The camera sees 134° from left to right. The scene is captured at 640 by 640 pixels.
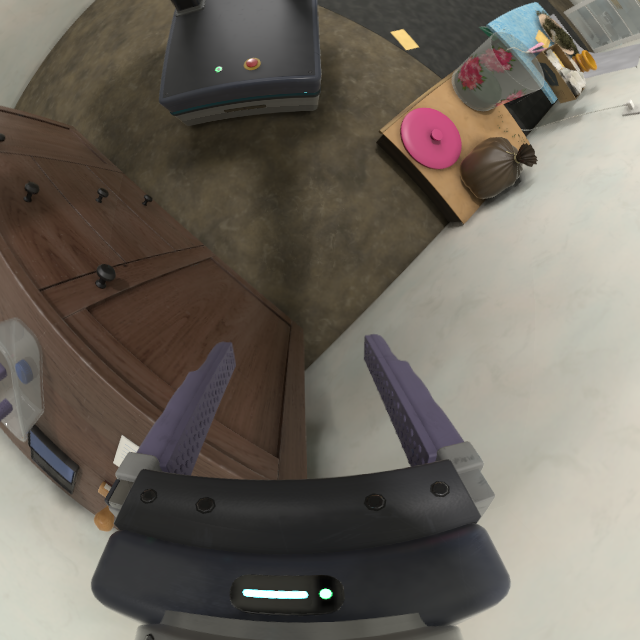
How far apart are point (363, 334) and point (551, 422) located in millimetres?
683

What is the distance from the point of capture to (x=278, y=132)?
80.3 cm

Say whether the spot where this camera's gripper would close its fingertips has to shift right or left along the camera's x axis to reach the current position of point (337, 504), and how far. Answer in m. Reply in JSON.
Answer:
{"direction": "right", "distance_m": 0.017}

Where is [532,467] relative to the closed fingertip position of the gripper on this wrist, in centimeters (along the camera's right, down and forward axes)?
(28.2, 16.7, 6.9)

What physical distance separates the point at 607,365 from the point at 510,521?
0.784 feet

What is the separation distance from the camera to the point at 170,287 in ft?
1.658

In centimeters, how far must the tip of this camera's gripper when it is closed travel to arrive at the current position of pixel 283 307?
85.9

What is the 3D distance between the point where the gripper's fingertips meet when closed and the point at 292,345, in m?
0.605

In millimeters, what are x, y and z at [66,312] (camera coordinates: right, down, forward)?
(-315, -9, 237)

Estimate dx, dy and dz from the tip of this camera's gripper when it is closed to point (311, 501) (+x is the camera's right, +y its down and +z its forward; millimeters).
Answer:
(11, 20, -117)

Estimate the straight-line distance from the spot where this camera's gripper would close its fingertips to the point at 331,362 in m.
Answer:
0.806

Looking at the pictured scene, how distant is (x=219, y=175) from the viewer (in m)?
0.840

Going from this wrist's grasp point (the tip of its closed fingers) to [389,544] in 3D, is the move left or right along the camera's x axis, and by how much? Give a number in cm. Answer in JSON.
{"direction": "right", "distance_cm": 2.6}

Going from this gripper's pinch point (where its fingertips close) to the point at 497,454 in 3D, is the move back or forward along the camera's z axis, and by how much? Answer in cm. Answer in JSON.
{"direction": "forward", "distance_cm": 12.6}

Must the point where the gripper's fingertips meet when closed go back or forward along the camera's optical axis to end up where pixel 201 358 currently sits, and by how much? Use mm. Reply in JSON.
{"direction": "forward", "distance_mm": 256}

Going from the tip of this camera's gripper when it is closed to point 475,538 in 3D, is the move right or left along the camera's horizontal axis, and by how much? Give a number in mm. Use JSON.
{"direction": "right", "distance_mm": 43}

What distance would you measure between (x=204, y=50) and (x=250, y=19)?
174 millimetres

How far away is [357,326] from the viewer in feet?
3.266

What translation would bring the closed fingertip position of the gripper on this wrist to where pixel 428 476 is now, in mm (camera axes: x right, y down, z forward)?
(38, 17, -113)

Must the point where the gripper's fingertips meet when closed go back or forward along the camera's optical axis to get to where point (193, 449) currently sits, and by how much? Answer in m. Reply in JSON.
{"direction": "back", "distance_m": 0.078}
